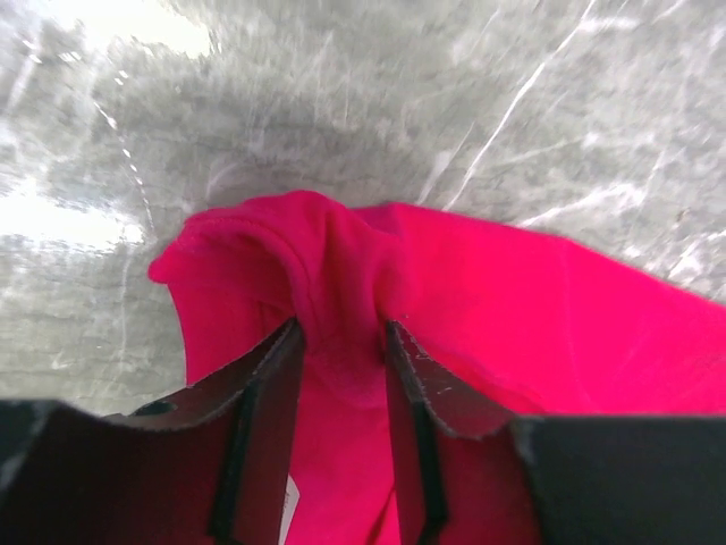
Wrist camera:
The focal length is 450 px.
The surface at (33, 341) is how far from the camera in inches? approximately 5 inches
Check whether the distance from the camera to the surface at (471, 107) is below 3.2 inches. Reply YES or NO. NO
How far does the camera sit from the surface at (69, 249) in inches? approximately 5 inches
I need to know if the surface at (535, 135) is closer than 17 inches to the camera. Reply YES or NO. YES
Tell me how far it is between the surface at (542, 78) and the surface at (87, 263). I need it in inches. approximately 7 inches
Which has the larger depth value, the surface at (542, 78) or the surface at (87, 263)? the surface at (542, 78)
